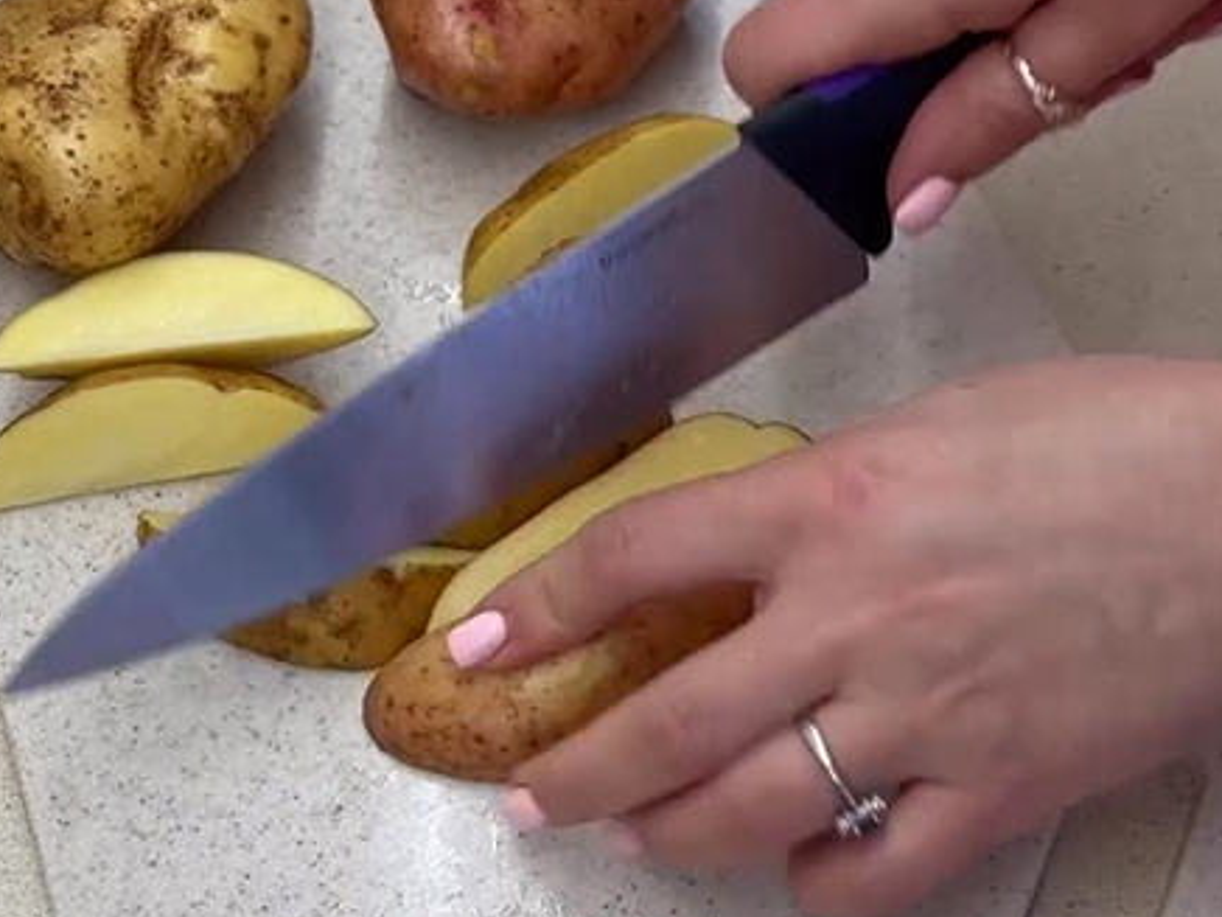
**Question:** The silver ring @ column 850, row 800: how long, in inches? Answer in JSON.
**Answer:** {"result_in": 1.0}

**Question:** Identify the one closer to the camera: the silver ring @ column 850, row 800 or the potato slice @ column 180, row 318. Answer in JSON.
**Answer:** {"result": "silver ring"}

